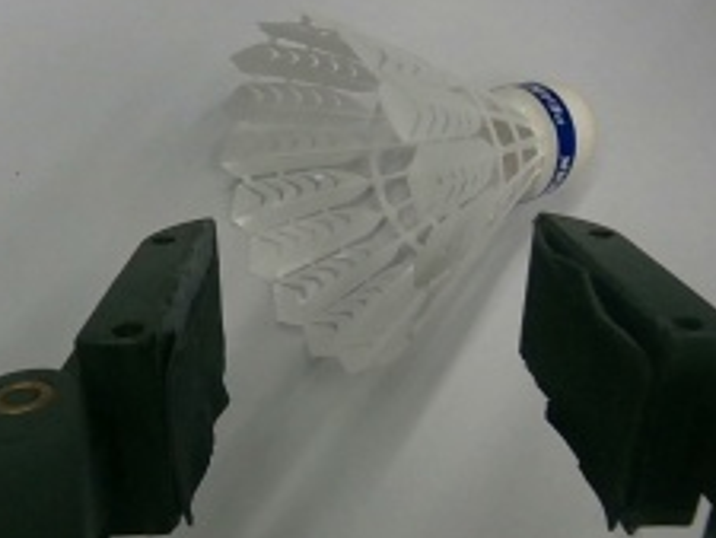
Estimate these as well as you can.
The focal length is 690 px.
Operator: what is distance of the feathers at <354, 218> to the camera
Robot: 6.4 in
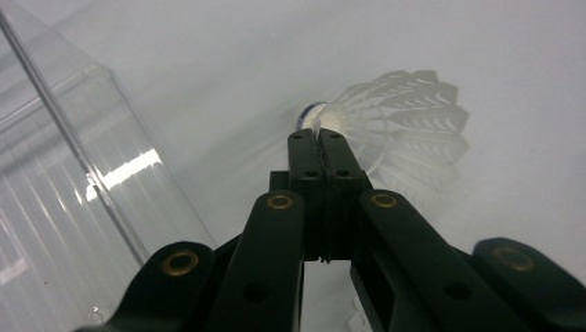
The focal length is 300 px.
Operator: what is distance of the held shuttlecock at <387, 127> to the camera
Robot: 6.6 in
